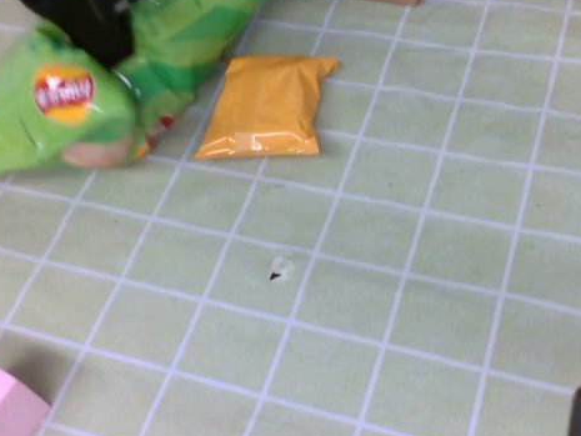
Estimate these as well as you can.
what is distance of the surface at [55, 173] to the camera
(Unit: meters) Around 0.455 m.
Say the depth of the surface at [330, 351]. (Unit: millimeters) Around 366 mm.
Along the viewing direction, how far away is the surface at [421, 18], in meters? Around 0.484 m.
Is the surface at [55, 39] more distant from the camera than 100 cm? No.
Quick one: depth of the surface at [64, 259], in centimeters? Around 42.0 cm.
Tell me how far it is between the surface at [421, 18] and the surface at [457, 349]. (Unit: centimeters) Around 22.8 cm.
